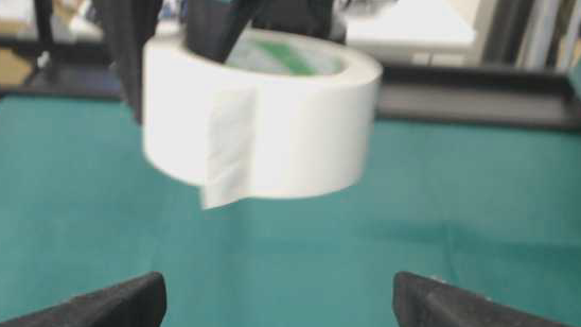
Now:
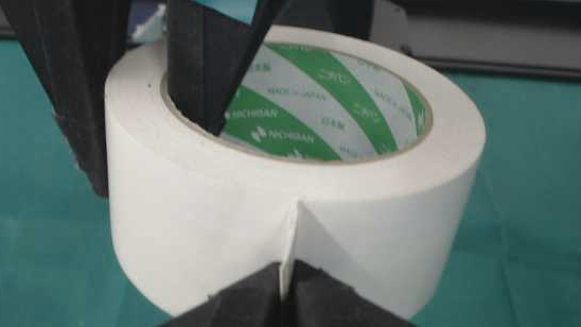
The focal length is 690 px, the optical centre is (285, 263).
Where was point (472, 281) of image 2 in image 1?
[423, 260]
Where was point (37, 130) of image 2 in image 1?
[72, 159]
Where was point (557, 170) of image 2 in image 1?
[493, 187]
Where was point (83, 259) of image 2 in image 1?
[114, 246]
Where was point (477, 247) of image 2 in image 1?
[427, 238]
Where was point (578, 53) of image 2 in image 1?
[514, 106]
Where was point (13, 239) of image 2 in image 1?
[57, 233]
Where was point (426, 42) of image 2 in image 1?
[389, 99]
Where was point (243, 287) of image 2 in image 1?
on the gripper
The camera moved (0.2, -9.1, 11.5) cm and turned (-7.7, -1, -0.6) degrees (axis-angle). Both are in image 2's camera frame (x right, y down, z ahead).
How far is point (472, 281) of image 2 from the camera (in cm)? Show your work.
Match in image 1: (423, 260)
Lens distortion: small
Corrected for the turn = (423, 260) rotated by (7.7, 1, 0.6) degrees = (437, 168)
Disparity in y = 168 − 281 = -113 px
Pixels from centre = 168 − 263 = -95 px
Depth = (focal length × move down − pixels from centre × move ahead) / disparity = (690 × (-9.1) − (-95) × 11.5) / (-113) = (-6279 − (-1092.5)) / (-113) = -5186.5 / (-113) = 45.9 cm
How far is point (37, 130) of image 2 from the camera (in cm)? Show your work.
Match in image 1: (72, 159)
Lens distortion: small
Corrected for the turn = (72, 159) rotated by (7.7, 1, 0.6) degrees = (81, 60)
Disparity in y = 60 − 130 = -70 px
Pixels from centre = 60 − 263 = -203 px
Depth = (focal length × move down − pixels from centre × move ahead) / disparity = (690 × (-9.1) − (-203) × 11.5) / (-70) = (-6279 − (-2334.5)) / (-70) = -3944.5 / (-70) = 56.4 cm
